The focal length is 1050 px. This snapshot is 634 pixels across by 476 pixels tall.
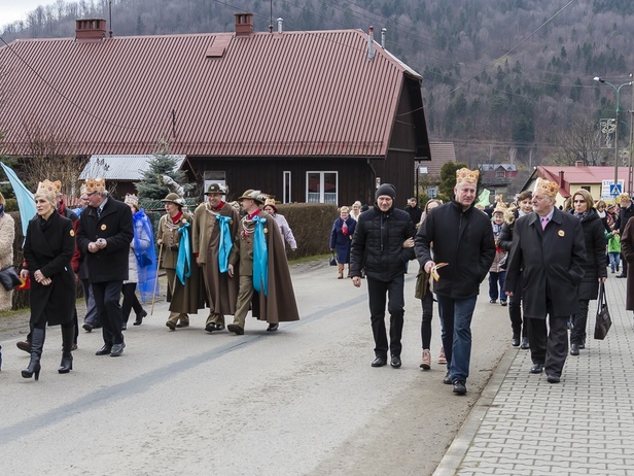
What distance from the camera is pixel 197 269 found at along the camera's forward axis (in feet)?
45.9

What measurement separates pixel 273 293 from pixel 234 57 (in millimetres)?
35933

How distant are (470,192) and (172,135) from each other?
118ft

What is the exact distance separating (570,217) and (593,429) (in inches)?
109

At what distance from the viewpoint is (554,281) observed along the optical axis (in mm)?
10012

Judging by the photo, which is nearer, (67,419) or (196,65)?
(67,419)

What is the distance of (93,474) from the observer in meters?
6.58

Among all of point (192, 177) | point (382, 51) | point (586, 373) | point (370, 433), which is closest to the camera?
point (370, 433)

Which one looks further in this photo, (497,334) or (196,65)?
(196,65)

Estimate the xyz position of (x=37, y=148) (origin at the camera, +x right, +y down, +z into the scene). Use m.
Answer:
(-8.45, -2.69, 31.65)

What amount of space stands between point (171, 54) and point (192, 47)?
1.06 metres

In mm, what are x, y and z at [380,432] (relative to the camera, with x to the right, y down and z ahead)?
(486, 1489, 8031)

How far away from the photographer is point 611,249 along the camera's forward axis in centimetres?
2640

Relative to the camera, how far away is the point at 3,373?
10.4 m

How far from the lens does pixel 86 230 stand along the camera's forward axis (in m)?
11.7

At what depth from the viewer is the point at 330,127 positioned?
4328cm

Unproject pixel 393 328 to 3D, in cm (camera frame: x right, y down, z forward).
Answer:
(80, 94, 1093)

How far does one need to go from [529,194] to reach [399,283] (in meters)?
3.50

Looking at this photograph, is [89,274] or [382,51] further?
[382,51]

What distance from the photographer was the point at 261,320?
14413mm

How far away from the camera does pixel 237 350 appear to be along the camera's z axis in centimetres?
1206

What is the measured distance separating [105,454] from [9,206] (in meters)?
18.8

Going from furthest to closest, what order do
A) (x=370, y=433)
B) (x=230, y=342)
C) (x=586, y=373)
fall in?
1. (x=230, y=342)
2. (x=586, y=373)
3. (x=370, y=433)
